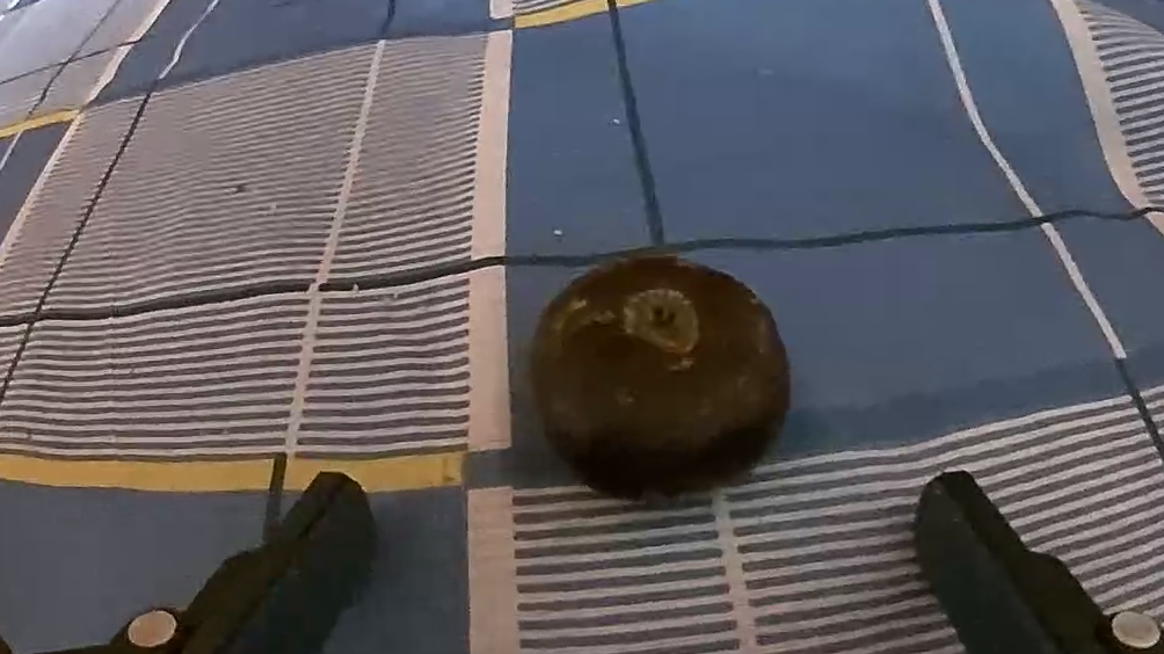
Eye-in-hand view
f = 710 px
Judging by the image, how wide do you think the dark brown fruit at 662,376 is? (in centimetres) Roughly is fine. approx. 4 centimetres
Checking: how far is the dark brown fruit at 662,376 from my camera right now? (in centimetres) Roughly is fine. approx. 11 centimetres
